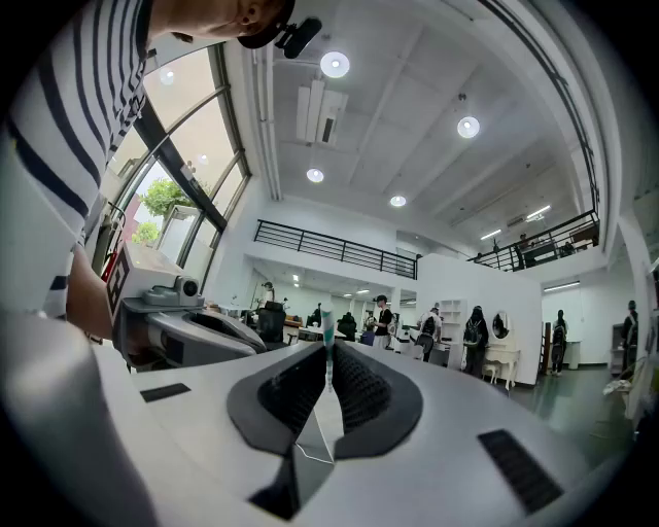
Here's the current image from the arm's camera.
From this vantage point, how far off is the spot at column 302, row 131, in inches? I'd say 118.3 in.
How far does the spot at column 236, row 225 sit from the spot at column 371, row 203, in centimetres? ~475.2 cm
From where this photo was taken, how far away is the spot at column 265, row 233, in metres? Around 4.808 m.
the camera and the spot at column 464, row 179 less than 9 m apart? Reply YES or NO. YES.
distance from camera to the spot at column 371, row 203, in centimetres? Approximately 572.8 cm.
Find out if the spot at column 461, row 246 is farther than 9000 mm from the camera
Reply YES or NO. NO.
